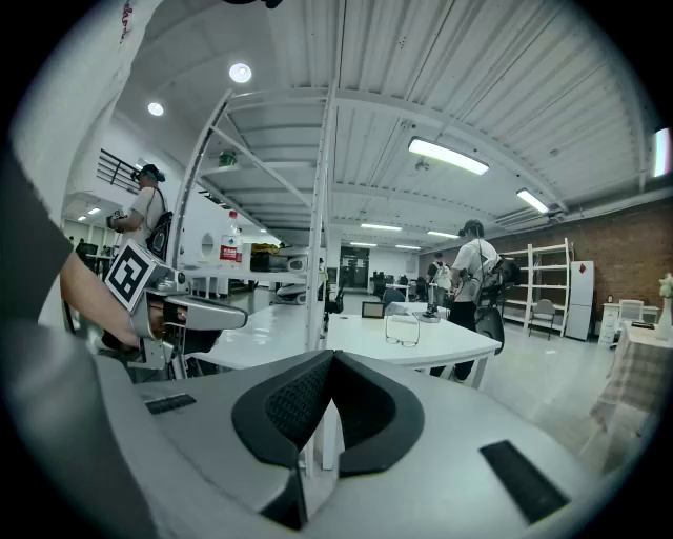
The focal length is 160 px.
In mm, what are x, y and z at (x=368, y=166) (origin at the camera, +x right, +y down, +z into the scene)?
(544, -1761, 2440)

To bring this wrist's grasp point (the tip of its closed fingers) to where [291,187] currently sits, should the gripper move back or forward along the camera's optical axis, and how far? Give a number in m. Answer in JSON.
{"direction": "forward", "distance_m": 0.379}

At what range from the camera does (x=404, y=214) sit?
3.92 m

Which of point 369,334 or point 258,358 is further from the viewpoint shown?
point 369,334

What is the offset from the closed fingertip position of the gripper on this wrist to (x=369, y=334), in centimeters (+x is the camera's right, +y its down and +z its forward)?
(16.4, 26.0, 61.7)

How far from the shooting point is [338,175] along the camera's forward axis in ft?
9.03

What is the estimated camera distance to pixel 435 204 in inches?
124.71

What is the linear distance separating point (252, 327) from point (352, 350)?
72.6 cm

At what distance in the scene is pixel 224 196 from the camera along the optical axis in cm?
72.9

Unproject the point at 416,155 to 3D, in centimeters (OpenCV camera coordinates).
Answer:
(122.6, -174.5, 198.2)

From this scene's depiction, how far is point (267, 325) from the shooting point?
102.1cm

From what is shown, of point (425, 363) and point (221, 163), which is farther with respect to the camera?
point (221, 163)

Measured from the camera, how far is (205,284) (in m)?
2.89

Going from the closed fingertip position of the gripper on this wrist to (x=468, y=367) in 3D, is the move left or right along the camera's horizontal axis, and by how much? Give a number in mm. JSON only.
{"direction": "right", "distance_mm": 1276}

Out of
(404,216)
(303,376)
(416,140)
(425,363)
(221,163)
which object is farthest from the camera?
(404,216)

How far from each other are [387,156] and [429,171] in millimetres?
846

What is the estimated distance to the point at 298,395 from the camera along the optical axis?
0.214ft

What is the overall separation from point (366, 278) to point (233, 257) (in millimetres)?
4449

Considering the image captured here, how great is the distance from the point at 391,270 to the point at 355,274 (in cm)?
120.8

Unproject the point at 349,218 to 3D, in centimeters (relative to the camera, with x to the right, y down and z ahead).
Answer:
(35.6, -142.1, 433.8)

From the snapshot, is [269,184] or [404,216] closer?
[269,184]

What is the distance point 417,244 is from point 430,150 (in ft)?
11.50

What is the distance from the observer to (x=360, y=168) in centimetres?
251.9

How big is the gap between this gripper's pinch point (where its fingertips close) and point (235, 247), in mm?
588

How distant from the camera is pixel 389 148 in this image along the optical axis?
6.417 feet

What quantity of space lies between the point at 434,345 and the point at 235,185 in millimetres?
1187

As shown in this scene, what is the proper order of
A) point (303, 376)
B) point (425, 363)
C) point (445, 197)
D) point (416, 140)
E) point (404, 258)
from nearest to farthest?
point (303, 376)
point (425, 363)
point (416, 140)
point (445, 197)
point (404, 258)
